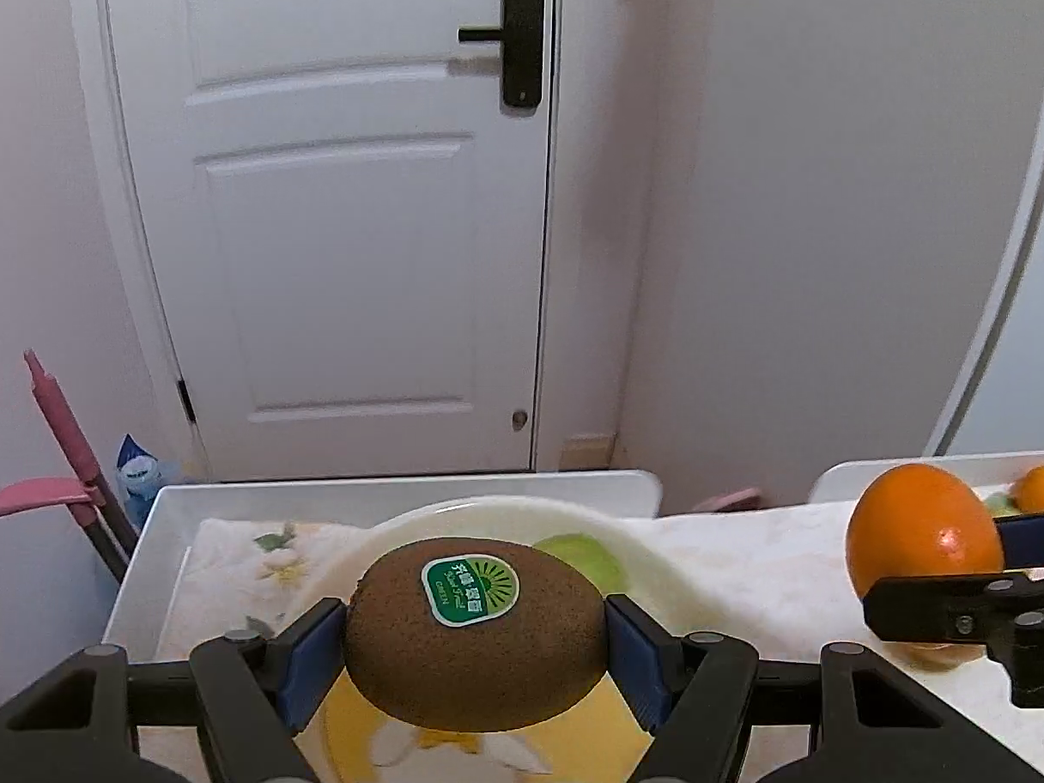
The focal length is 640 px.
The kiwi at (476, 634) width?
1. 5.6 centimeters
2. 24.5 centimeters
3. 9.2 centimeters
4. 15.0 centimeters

1.

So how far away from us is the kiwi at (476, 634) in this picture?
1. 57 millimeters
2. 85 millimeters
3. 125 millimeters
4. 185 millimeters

3.

